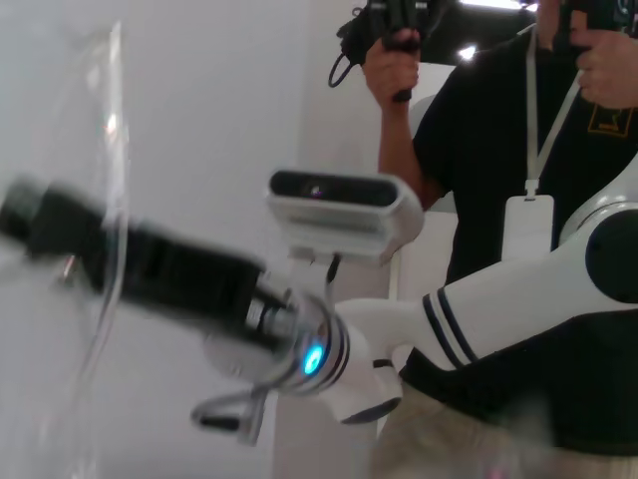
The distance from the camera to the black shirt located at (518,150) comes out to 0.83 m.
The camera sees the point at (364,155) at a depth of 1.58 m.
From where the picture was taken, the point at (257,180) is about 0.71 m away.
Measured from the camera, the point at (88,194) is 0.68 m away.
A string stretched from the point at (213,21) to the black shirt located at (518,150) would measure 0.43 m.
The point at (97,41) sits 0.68 m from the camera.
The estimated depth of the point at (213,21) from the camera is 0.70 m.
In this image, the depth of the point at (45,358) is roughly 0.68 m.
